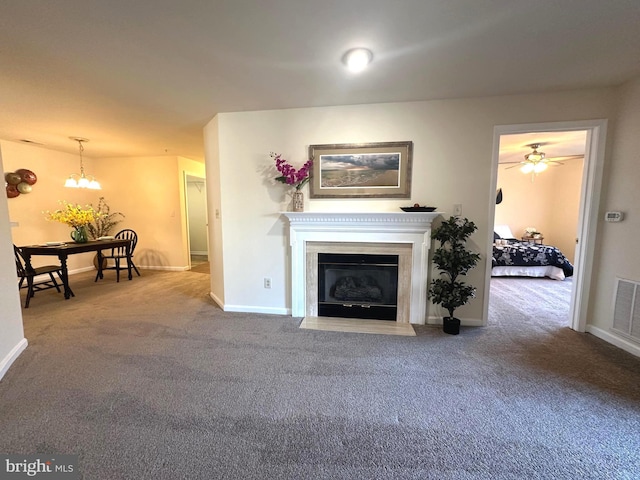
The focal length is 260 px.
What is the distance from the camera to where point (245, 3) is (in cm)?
142

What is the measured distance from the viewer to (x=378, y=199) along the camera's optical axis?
282 centimetres

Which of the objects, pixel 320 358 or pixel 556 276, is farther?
pixel 556 276

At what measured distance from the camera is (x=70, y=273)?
16.5 ft

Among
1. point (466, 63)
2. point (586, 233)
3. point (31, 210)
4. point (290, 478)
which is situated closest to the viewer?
point (290, 478)

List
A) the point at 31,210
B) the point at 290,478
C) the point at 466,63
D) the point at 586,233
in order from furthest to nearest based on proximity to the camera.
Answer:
the point at 31,210 > the point at 586,233 > the point at 466,63 > the point at 290,478

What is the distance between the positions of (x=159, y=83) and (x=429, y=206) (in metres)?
2.76

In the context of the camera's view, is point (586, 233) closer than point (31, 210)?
Yes

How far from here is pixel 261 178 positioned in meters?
3.00

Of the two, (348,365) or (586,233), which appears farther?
(586,233)

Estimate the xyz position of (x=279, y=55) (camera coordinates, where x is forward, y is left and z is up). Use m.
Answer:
(1.90, 0.29, 1.33)

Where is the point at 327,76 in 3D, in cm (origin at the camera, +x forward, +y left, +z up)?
(219, -6, 136)

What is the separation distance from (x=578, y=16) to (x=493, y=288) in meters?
3.52

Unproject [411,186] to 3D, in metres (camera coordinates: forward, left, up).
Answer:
(2.76, -0.96, 0.56)

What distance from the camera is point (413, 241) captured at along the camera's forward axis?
2.73 m

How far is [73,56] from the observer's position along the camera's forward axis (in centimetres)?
189

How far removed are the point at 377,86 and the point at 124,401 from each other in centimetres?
305

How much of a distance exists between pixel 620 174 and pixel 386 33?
2527 mm

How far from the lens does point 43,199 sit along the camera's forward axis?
4.55m

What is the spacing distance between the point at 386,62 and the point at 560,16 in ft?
3.27

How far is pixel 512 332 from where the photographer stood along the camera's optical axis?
2623 mm

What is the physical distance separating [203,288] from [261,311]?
1.51 m

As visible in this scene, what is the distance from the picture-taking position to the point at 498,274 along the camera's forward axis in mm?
4754
